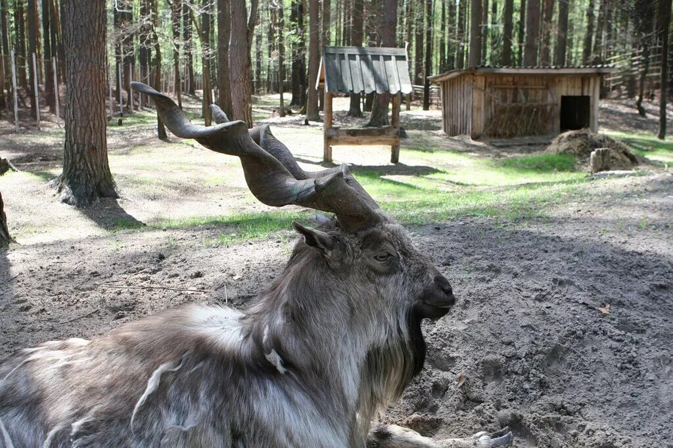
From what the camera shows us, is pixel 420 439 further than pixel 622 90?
No

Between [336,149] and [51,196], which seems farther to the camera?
[336,149]

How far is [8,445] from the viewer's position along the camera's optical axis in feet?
9.20

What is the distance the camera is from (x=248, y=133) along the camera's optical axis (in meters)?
3.12

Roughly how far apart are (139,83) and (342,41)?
51.4 meters

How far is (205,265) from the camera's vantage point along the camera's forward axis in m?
5.72

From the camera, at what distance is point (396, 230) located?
3250mm

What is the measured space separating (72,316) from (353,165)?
1501 centimetres

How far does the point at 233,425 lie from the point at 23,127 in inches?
1156

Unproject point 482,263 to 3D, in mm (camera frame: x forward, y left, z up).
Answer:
(5371, -1241, -332)

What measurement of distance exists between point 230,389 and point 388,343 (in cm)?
82

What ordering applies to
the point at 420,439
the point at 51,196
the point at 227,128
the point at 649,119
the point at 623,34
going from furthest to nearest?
1. the point at 623,34
2. the point at 649,119
3. the point at 51,196
4. the point at 420,439
5. the point at 227,128

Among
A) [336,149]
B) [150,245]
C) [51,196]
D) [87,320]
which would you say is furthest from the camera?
[336,149]

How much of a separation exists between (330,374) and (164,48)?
158ft

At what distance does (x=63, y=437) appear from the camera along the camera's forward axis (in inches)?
109

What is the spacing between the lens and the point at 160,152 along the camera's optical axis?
68.2 feet

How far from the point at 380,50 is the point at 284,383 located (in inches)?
744

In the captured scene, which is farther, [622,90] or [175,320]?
[622,90]

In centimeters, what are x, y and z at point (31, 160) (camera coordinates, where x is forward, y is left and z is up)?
(1870, 900, 187)

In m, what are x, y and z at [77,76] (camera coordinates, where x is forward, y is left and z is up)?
(12.05, 4.92, 2.81)

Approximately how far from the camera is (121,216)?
38.8ft

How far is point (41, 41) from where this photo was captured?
5866 centimetres

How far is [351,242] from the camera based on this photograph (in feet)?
10.4
